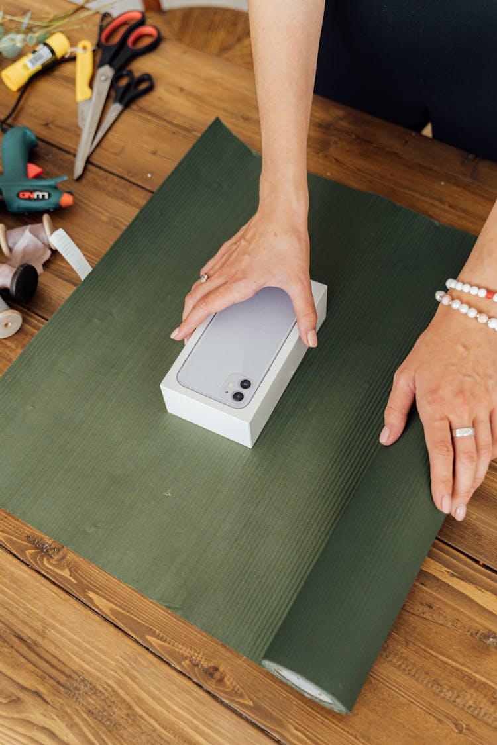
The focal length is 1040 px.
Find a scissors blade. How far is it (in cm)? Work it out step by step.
Position in the image: (92, 117)
Edges: (75, 179), (107, 65)
Apparent span = √((107 − 75)² + (179 − 65)²) = 118 px
Physical span ≈ 14.0 cm
Distance from the camera = focal length × physical span / apparent span = 1040 × 14.0 / 118 = 123.4 cm
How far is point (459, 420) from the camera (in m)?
0.925
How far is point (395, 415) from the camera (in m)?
0.953
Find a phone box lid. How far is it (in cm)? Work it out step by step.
Position in the image: (262, 397)
Edges: (187, 419), (325, 314)
Apparent span = √((325 − 187)² + (419 − 314)²) = 173 px
Physical span ≈ 16.4 cm
Distance from the camera = focal length × physical span / apparent span = 1040 × 16.4 / 173 = 98.6 cm
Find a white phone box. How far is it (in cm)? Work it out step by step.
Position in the image: (239, 364)
Edges: (189, 421), (312, 282)
Apparent span = √((312 − 189)² + (421 − 282)²) = 186 px
Physical span ≈ 17.5 cm
Distance from the camera = focal length × physical span / apparent span = 1040 × 17.5 / 186 = 97.8 cm
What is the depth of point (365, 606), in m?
0.890
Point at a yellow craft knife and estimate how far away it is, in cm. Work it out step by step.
Position in the image: (83, 79)
Edges: (82, 128), (85, 39)
Apparent span = √((85 − 82)² + (128 − 39)²) = 89 px
Physical span ≈ 10.7 cm
Distance from the camera = focal length × physical span / apparent span = 1040 × 10.7 / 89 = 125.0 cm
